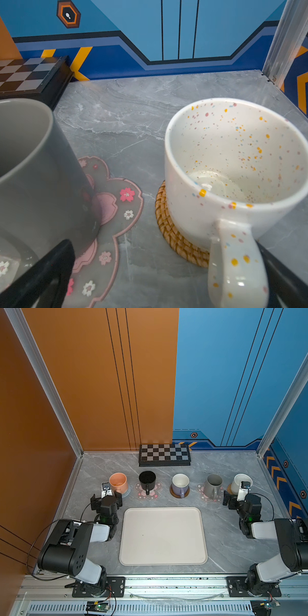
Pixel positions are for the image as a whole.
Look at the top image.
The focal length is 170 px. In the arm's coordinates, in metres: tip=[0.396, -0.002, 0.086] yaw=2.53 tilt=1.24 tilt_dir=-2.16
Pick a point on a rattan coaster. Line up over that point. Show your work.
Rattan coaster: at (173, 237)
Spot straight below the gripper: (159, 277)
Gap right in the image ≈ 0.013 m
Gap up in the image ≈ 0.028 m
Image right, in the arm's axes = (cos(yaw), sin(yaw)) = (cos(2.53), sin(2.53)) = (-0.819, 0.574)
Image up, in the arm's axes = (-sin(yaw), cos(yaw)) = (-0.574, -0.819)
Move = gap right * image right + gap up * image up = 0.013 * (-0.819, 0.574) + 0.028 * (-0.574, -0.819) = (-0.027, -0.015) m
Target = tip + move = (0.396, -0.002) + (-0.027, -0.015) = (0.369, -0.017) m
Distance to move = sqrt((-0.027)^2 + (-0.015)^2) = 0.031 m
Already lined up (within 0.02 m)? 0.031 >= 0.02, so no
